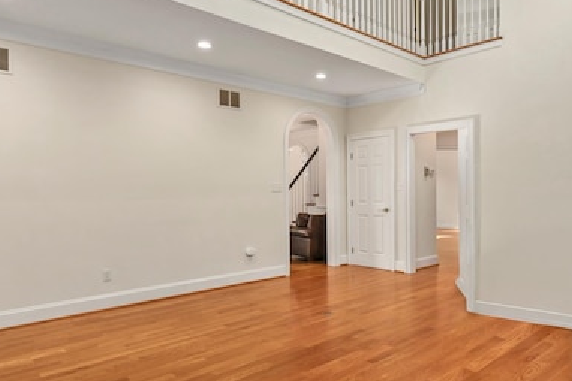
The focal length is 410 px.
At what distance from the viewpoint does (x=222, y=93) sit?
19.0 feet

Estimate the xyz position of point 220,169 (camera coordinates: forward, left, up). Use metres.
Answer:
(5.81, 0.84, 0.30)

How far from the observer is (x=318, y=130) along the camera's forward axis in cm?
1013

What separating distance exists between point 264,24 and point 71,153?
2.50 metres

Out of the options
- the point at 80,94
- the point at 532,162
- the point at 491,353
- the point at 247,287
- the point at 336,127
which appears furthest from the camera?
the point at 336,127

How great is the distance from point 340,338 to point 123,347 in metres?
1.85

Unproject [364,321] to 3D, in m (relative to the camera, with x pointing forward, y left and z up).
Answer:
(4.09, -0.82, -1.33)

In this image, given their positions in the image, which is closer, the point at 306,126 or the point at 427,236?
the point at 427,236

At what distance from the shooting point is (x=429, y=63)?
17.4ft

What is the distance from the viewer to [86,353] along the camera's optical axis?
3.67 meters

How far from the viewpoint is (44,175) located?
181 inches

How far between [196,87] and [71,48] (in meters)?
1.43

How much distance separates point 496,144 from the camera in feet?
14.0

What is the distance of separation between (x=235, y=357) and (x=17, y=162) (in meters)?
2.95

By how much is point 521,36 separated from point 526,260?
2.42 metres

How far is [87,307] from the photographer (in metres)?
4.83

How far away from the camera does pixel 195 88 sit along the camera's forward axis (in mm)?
5577

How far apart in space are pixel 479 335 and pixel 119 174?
425 centimetres

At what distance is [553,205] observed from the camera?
12.5ft

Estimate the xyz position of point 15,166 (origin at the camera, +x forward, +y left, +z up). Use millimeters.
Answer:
(4458, 2596, 249)

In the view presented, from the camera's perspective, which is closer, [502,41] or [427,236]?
[502,41]

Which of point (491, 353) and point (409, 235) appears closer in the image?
point (491, 353)

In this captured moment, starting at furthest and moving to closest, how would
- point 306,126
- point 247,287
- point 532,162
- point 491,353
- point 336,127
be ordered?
1. point 306,126
2. point 336,127
3. point 247,287
4. point 532,162
5. point 491,353
